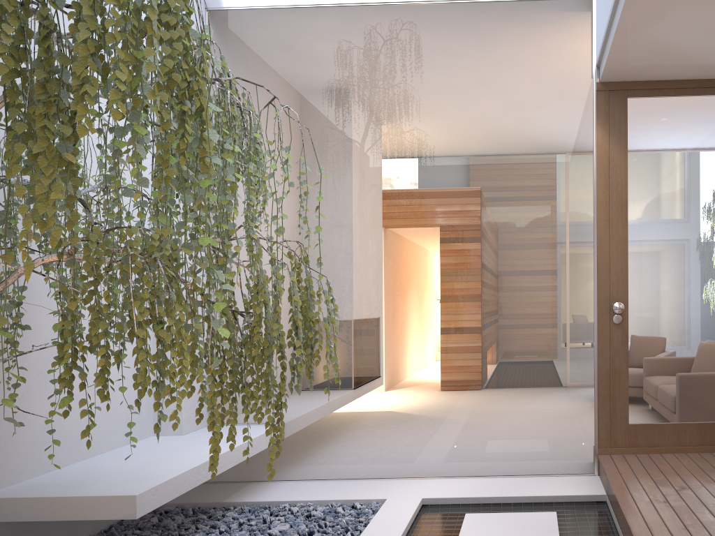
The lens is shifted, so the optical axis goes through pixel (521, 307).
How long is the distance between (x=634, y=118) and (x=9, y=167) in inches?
134

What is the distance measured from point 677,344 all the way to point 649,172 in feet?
3.79

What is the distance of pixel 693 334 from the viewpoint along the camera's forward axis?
3.88m

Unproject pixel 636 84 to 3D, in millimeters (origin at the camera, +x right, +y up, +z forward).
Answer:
(719, 1466, 3860)

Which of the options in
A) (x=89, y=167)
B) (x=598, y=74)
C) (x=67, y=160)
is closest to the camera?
(x=67, y=160)

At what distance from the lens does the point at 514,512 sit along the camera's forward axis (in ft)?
10.6

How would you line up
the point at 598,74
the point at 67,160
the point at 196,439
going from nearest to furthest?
the point at 67,160
the point at 196,439
the point at 598,74

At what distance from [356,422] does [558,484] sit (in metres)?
1.41

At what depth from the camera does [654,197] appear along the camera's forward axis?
3883 mm

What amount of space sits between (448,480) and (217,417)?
2.28 m

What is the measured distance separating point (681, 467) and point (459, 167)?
2387mm

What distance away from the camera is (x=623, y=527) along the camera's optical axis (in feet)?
9.33

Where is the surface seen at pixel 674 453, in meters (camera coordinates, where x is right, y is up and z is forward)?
(1.02, -0.96, 3.87)

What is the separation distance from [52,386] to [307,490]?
1.49m

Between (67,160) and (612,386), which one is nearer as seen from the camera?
(67,160)

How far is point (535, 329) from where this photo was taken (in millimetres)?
3894

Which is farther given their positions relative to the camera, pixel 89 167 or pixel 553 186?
pixel 553 186

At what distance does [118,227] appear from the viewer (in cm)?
161

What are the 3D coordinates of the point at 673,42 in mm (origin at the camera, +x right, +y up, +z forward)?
(818, 1492, 3298)

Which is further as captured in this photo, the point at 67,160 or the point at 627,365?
the point at 627,365

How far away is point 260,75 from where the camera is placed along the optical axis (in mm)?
3909

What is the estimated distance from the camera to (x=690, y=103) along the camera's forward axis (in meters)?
3.87

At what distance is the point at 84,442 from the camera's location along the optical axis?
3.08 m
